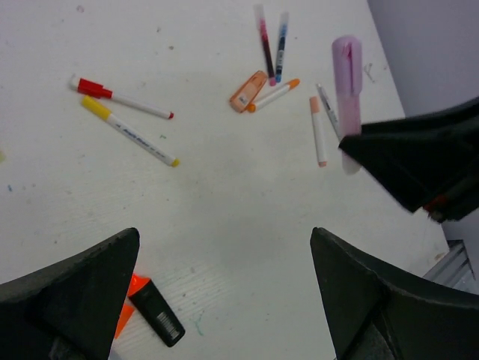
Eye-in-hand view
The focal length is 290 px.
By how much, and which way, is the purple cap off to the side of the gripper?
=> 8.4 cm right
What's the distance from the claw tips to the orange highlighter at (145, 296)?
=> 19.9 cm
If the gripper moves 6 cm in the direction it points, is it still short of the purple cap, or not?
=> yes
